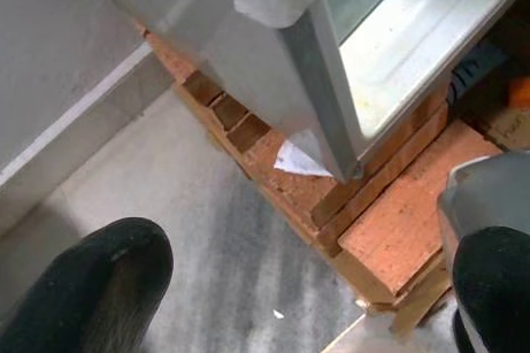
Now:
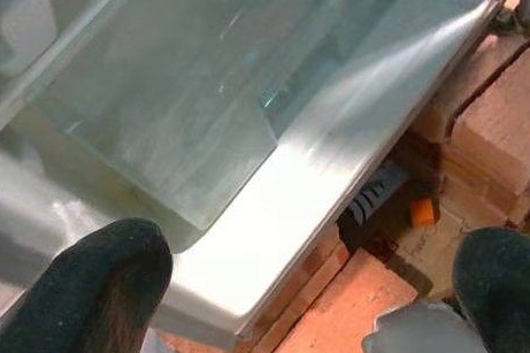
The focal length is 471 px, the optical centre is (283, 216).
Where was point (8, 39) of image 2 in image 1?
out of view
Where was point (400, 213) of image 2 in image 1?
[494, 94]
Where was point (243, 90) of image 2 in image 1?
out of view
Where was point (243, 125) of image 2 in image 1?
out of view
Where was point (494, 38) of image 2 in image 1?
out of view
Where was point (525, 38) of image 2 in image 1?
out of view
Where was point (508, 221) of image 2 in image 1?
out of view
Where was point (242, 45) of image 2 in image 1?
out of view
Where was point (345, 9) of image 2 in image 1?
out of view
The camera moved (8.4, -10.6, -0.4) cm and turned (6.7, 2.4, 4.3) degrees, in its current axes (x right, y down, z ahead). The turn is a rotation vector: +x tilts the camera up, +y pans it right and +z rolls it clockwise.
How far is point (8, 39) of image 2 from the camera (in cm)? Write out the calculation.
Same point in image 1: out of view, so can't triangulate
Depth ≈ 22.6 cm
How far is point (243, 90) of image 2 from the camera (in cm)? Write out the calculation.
Same point in image 1: out of view, so can't triangulate
Depth ≈ 38.3 cm
